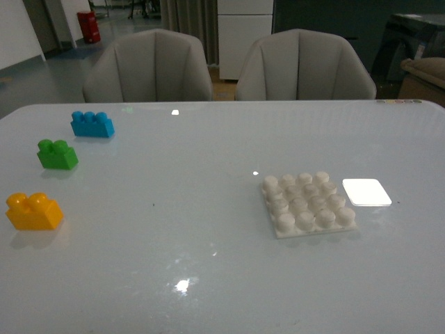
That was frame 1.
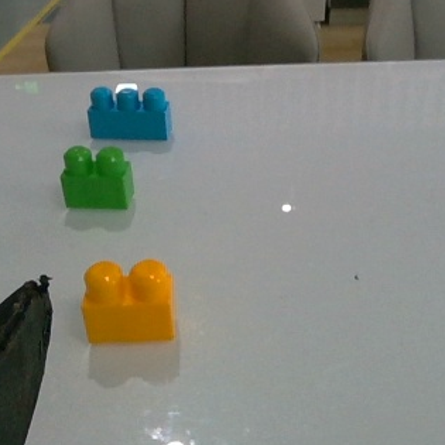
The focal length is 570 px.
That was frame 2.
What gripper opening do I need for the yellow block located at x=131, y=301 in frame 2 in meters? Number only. 0.065
